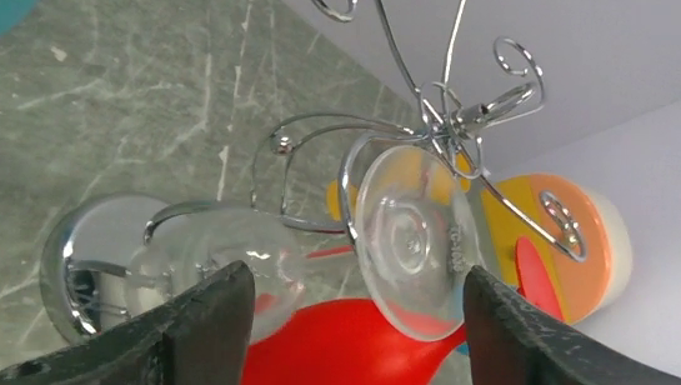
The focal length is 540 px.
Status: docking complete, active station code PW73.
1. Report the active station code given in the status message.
The active station code is PW73.
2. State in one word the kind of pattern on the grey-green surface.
Marbled
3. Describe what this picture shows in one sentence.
Dark gripper fingers are close to a clear glass by a curly metal rack, with a red object and other colorful items on a grey-green veined surface.
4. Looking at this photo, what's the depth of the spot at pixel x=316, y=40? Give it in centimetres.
Roughly 80.1 cm.
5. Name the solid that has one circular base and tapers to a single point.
A cone
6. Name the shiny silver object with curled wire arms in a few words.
A metal wire rack
